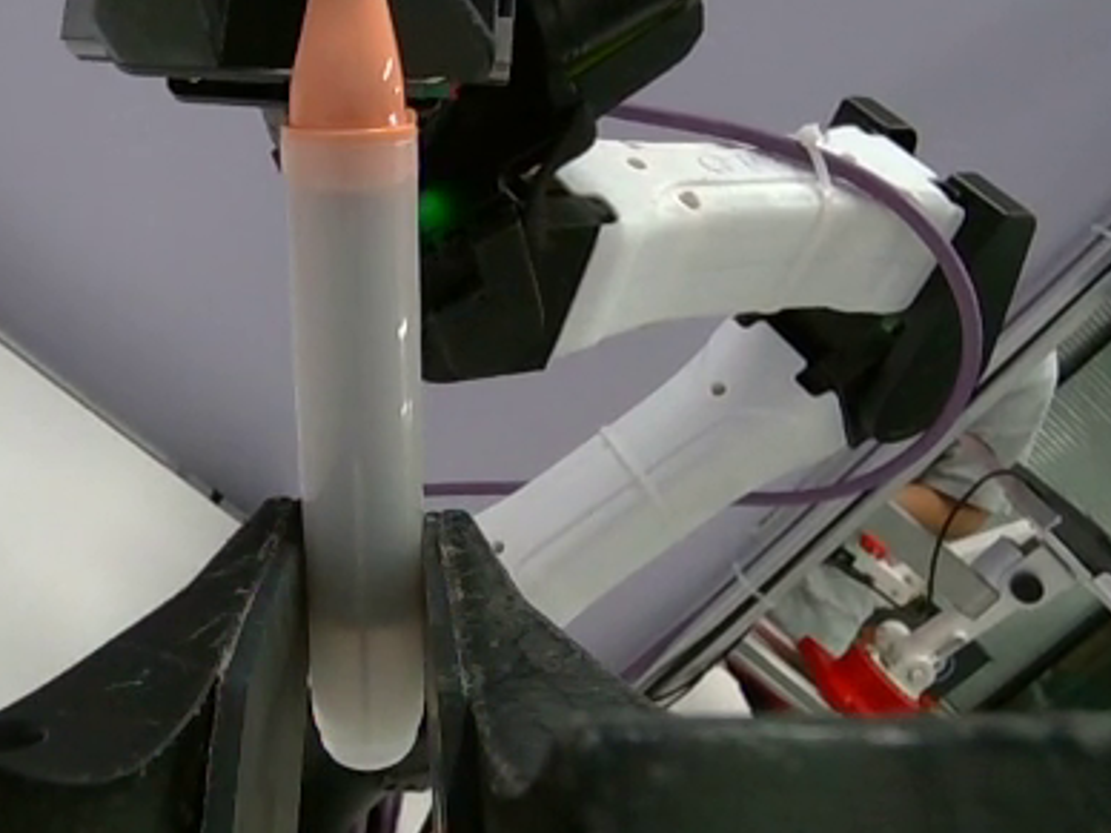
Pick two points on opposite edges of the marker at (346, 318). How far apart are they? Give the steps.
Actual size ≈ 1.3 cm
Endpoints: (293, 320), (419, 317)
Size in pixels = sqrt((419 - 293)^2 + (320 - 317)^2) = 126 px
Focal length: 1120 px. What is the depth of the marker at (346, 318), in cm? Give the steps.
Depth = focal length * actual size / size in pixels = 1120 * 1.3 / 126 = 11.6 cm
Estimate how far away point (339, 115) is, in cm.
10.9
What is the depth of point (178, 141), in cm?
73.2
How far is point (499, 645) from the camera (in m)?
0.094
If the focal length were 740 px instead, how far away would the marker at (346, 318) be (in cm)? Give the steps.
Depth = focal length * actual size / size in pixels = 740 * 1.3 / 126 = 7.6 cm
